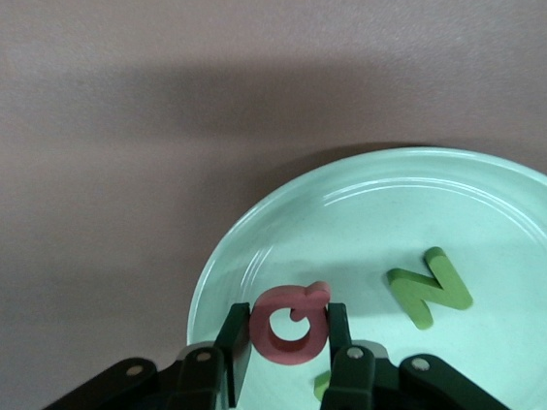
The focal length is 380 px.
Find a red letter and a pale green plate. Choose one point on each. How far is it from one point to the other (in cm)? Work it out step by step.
Red letter: pixel (275, 338), depth ≈ 15.2 cm
Pale green plate: pixel (543, 263), depth ≈ 16.8 cm
Offset in the image plane ≈ 12.2 cm
Depth offset = 16.8 − 15.2 = 1.6 cm
Total distance = √(offset in the image plane² + depth offset²) = √(12.2² + 1.6²) = 12.3 cm
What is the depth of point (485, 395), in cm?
9.5
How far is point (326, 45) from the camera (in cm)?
15.1
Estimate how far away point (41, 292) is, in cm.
19.6
